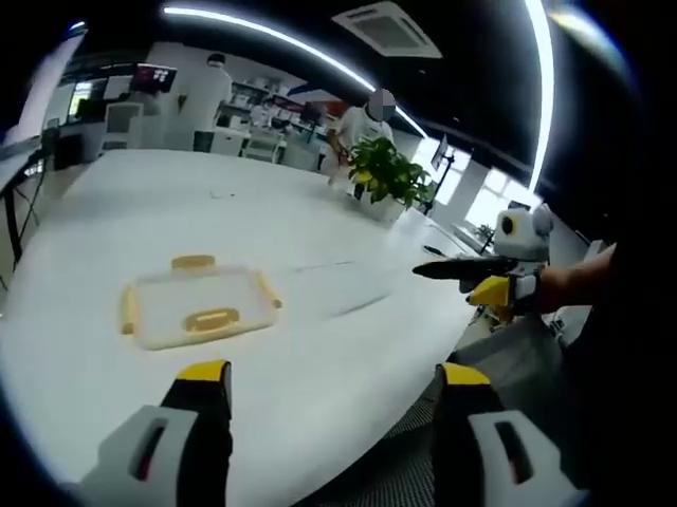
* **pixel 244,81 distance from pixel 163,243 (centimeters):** 556.9
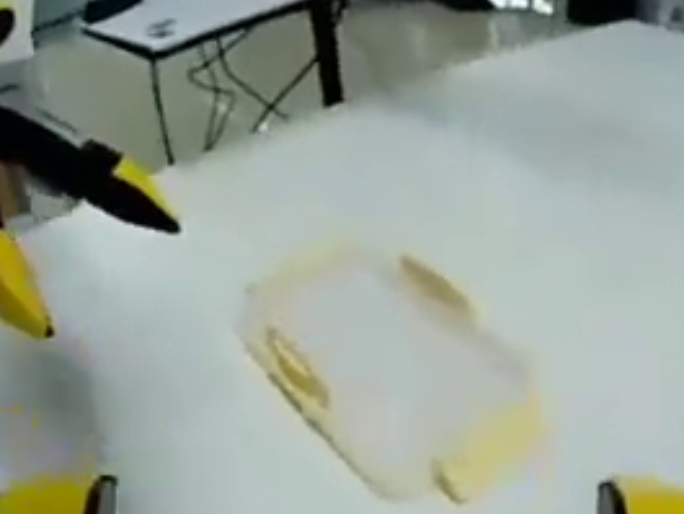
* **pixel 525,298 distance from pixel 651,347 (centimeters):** 8.8
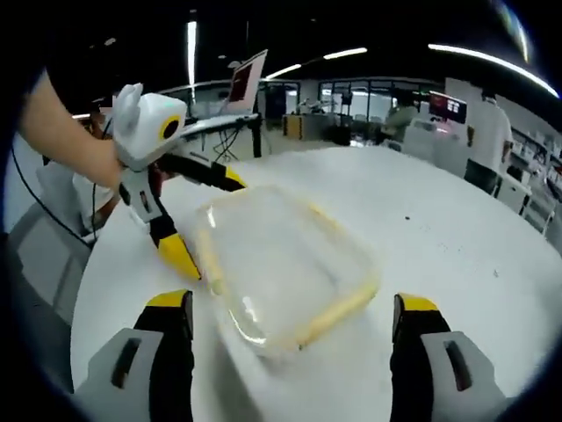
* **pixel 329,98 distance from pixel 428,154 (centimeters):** 474.1
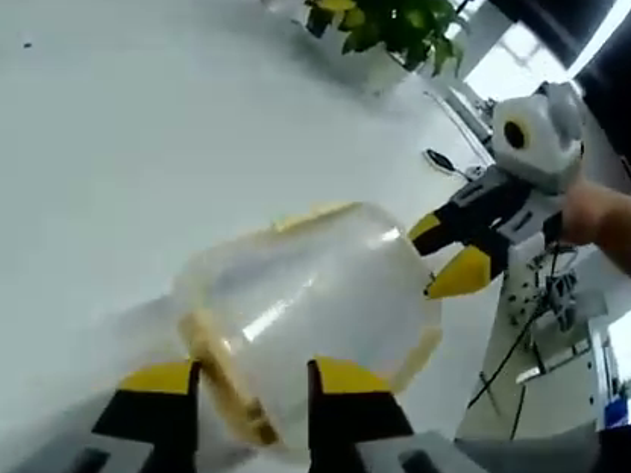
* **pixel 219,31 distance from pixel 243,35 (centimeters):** 5.8
